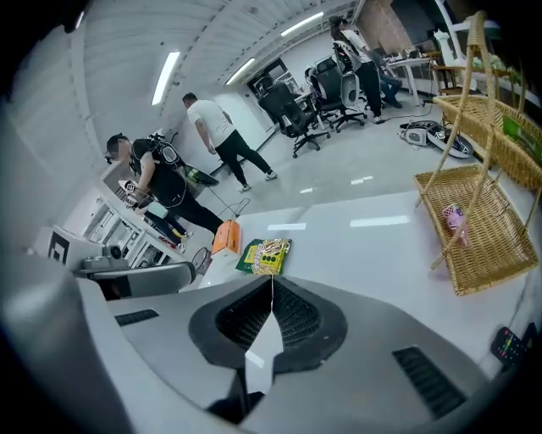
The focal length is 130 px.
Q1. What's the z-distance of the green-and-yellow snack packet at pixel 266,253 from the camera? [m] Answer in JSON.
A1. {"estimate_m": 0.359}

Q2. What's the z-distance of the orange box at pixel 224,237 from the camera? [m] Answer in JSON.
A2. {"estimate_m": 0.436}

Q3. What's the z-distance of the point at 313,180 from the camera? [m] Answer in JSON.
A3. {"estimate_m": 1.260}

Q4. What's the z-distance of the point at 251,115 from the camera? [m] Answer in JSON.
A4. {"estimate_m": 4.189}

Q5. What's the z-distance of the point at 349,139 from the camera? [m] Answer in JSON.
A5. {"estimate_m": 1.386}

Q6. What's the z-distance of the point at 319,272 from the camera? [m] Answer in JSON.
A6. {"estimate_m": 0.260}

